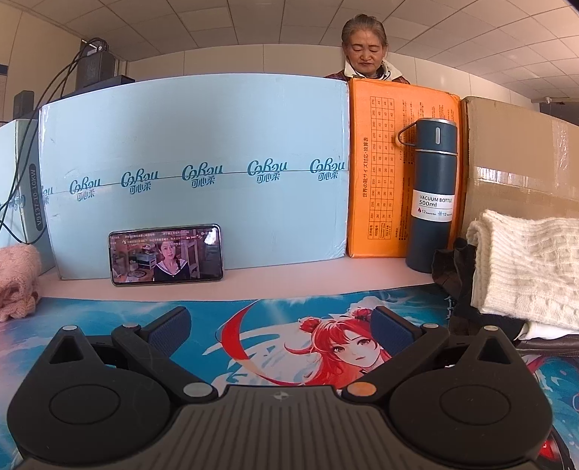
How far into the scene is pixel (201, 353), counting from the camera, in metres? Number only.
0.215
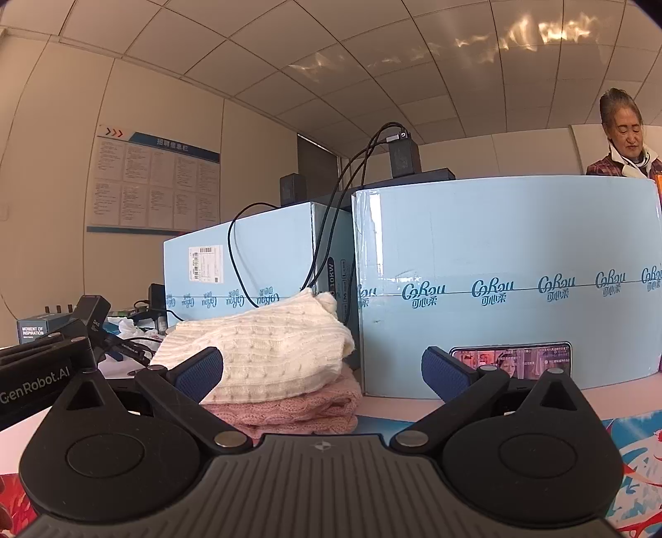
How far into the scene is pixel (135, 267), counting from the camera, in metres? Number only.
1.905
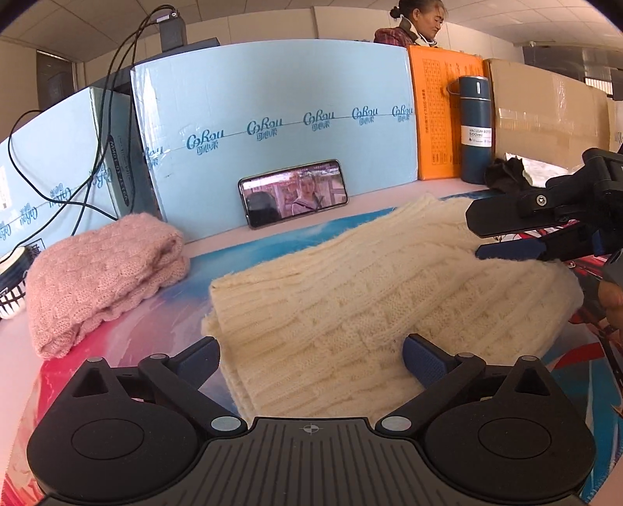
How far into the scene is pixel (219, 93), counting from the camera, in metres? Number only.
0.333
